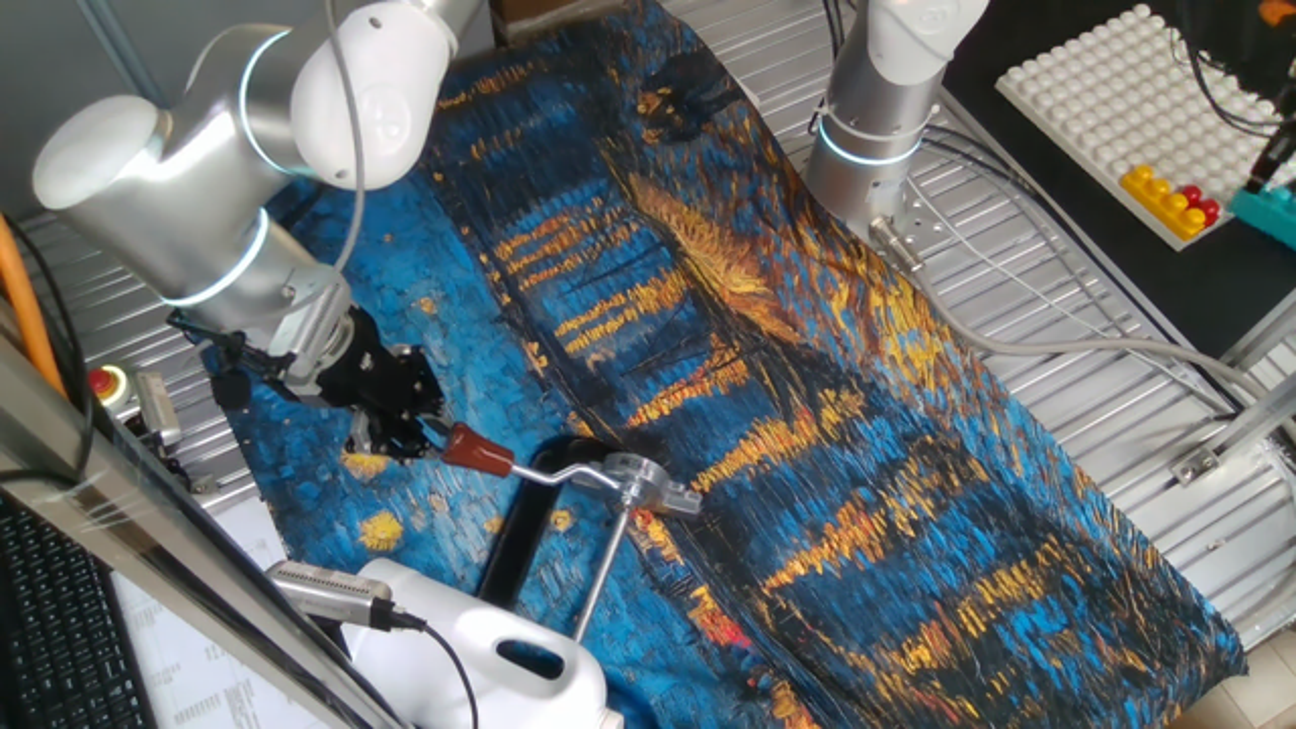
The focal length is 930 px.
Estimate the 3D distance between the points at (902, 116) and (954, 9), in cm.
14.6
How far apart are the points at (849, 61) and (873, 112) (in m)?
0.062
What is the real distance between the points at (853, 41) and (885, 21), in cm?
8.5
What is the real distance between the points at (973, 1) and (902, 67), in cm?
9.5
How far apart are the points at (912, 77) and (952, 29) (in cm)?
6.8
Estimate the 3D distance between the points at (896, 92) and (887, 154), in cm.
9.8
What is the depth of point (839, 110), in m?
1.073
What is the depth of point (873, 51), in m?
0.973
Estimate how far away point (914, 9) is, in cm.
90.9
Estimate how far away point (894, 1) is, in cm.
90.3
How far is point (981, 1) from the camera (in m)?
0.916
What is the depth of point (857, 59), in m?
1.006
